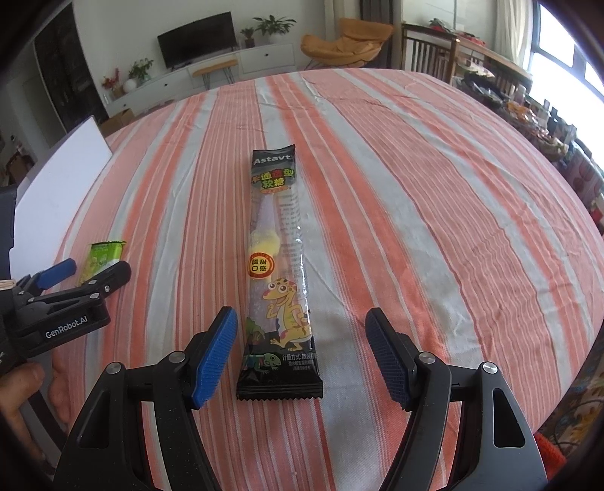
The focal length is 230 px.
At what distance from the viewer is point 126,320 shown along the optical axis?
0.140m

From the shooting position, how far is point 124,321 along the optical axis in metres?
0.139

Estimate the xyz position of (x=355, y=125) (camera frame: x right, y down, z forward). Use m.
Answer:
(0.071, -0.157, 0.261)

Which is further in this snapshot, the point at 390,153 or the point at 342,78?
the point at 342,78

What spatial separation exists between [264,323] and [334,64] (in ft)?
6.651

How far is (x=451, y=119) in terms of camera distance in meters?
0.278

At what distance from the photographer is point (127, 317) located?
5.57 inches

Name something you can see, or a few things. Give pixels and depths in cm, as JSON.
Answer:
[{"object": "long gummy candy packet", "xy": [278, 272], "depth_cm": 13.8}]

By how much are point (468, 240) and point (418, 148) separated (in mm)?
131

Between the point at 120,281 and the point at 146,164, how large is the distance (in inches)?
8.16

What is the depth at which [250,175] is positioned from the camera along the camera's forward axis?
0.711 ft

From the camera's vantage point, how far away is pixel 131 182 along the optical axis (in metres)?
0.246

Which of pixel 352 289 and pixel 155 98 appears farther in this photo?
pixel 155 98

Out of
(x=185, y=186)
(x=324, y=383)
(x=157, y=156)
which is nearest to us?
(x=324, y=383)

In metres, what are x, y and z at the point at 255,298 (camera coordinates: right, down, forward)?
(-0.025, 0.028, 0.131)

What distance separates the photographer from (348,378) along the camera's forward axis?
0.368 feet

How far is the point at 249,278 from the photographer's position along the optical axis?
0.139 metres

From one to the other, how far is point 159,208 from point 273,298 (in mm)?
166
